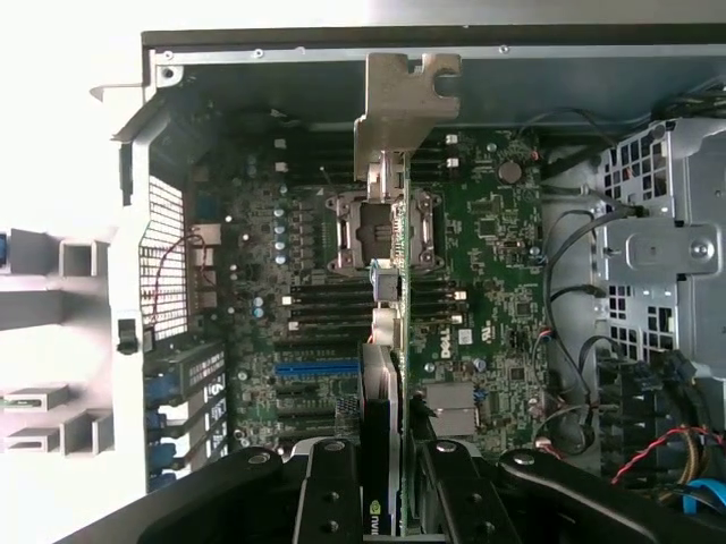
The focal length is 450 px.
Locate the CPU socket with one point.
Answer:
(353, 234)

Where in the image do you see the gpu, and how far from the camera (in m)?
(383, 407), 0.130 m

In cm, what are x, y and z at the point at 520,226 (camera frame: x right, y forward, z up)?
(14.2, 39.9, 4.6)

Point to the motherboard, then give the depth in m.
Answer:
[488,260], 0.398 m

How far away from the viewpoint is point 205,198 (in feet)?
1.26

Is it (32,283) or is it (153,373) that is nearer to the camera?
(153,373)

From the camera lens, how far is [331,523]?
7.4cm

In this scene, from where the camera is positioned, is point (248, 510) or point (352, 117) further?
point (352, 117)

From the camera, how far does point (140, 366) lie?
9.51 inches

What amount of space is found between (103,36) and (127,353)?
1.092 ft

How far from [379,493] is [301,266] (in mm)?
282

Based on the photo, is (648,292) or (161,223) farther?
(648,292)

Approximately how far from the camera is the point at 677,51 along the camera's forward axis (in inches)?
10.16

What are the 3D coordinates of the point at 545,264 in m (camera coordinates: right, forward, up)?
(0.162, 0.394, 0.011)

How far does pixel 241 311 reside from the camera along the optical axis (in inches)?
15.39

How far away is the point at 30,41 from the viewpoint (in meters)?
0.41

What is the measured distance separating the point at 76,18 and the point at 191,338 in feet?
1.05

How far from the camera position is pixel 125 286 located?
242 millimetres

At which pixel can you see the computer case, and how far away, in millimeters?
(262, 79), 278 millimeters

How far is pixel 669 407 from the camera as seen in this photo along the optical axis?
0.32 metres

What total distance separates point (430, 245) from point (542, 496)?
0.31 metres
